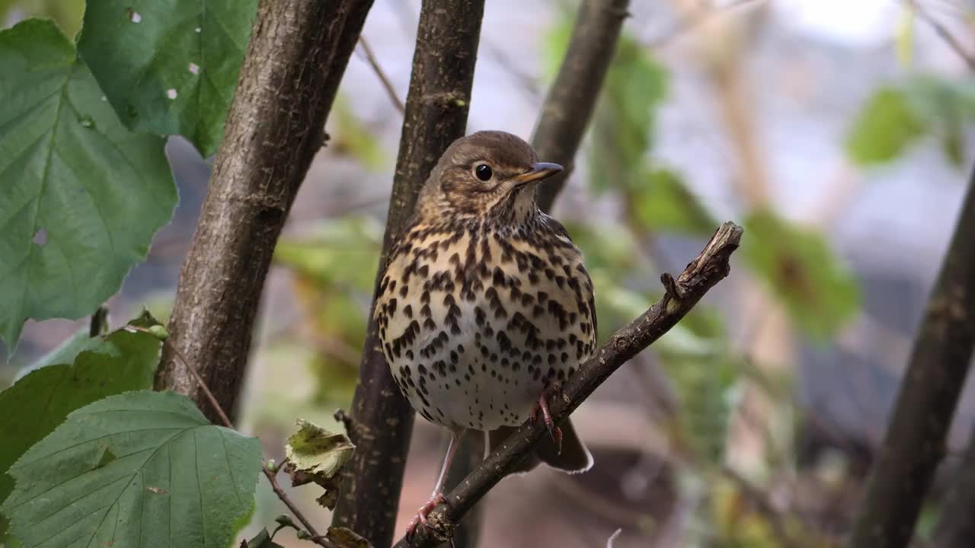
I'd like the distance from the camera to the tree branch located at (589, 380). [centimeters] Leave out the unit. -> 60.4
